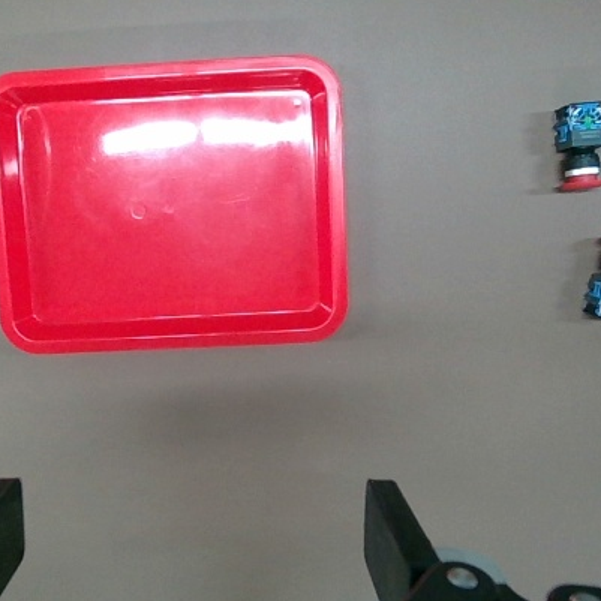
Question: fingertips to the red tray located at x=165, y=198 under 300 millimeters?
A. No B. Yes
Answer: A

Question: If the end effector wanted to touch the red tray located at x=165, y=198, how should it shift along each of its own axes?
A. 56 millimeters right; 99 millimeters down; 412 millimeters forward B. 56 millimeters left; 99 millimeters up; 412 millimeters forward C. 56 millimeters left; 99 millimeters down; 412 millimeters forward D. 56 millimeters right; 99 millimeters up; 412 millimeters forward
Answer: B

